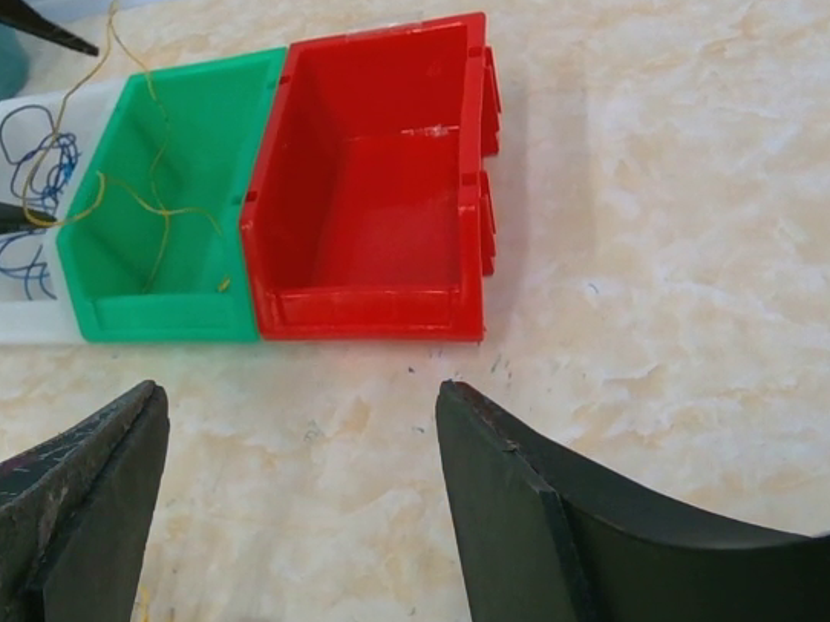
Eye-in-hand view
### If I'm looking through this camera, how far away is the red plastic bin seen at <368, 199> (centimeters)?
Around 42.6cm

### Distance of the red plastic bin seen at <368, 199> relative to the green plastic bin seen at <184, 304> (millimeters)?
Around 137mm

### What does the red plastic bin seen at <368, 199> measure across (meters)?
Around 0.122m

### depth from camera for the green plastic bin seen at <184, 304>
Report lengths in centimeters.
Around 37.3cm

